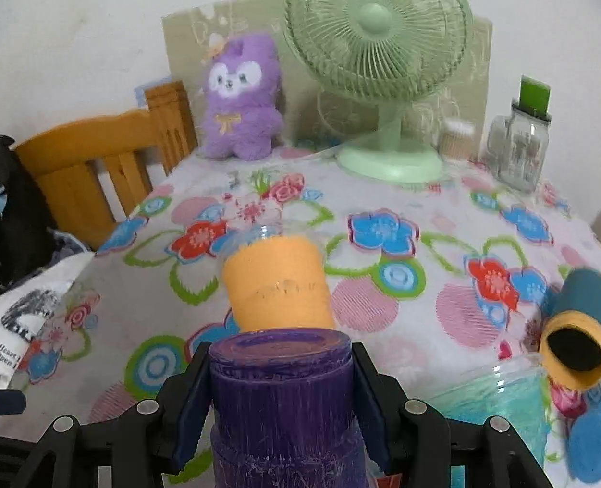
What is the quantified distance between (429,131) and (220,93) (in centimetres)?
37.3

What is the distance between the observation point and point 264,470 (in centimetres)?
7.1

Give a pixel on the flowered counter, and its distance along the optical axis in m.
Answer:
(442, 254), 0.267 m

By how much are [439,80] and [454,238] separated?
0.598ft

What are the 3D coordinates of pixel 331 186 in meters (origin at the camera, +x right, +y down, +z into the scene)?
(0.041, -0.076, 0.380)

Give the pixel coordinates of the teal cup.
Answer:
(499, 403)

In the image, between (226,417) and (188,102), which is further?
(188,102)

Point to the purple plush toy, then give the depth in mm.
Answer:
[240, 101], 413 mm

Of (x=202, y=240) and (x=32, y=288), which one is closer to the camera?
(x=202, y=240)

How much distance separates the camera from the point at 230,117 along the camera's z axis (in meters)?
0.42

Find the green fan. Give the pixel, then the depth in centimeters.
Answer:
[379, 43], 24.9 centimeters

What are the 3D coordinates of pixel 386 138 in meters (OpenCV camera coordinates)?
(0.129, -0.160, 0.411)

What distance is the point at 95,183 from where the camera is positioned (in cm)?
61.5

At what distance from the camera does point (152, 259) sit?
0.911ft

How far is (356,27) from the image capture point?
0.24m

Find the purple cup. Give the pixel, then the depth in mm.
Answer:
(286, 432), 76 mm

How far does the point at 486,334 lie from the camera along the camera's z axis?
19.1 centimetres

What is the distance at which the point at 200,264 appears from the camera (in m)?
0.27

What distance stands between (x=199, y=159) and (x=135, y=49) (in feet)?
0.98

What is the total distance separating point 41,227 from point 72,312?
68.3cm

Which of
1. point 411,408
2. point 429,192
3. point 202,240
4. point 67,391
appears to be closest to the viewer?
point 411,408

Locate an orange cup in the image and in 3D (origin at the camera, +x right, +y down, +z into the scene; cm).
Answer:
(278,283), at (-1.2, 2.2, 16.1)

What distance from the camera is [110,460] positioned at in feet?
0.17
